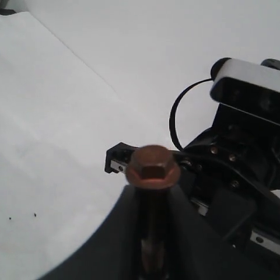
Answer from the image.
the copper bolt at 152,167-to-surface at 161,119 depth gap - 674 millimetres
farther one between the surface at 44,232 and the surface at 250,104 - the surface at 44,232
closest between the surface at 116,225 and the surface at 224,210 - the surface at 116,225
